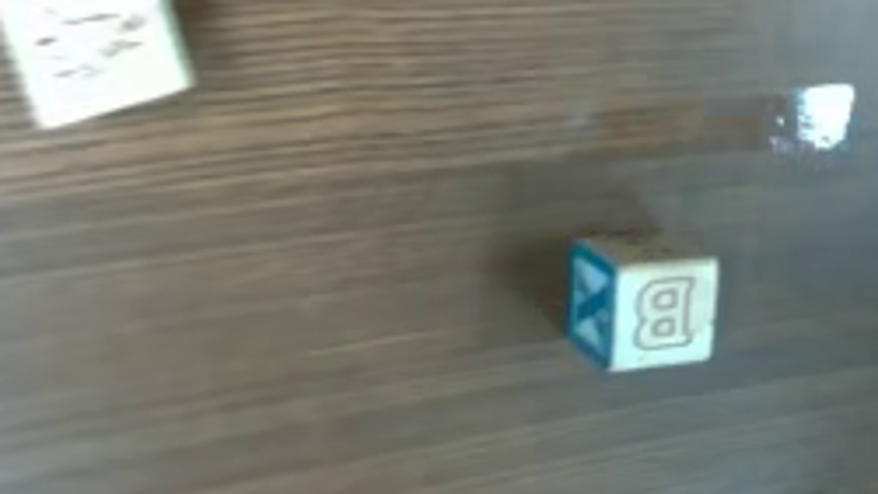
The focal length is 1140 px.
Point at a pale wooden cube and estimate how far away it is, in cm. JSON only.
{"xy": [641, 278], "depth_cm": 29.5}
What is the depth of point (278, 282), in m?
0.29
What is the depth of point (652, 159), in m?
0.32
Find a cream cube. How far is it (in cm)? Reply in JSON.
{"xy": [89, 26], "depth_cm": 23.2}
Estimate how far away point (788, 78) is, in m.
0.33
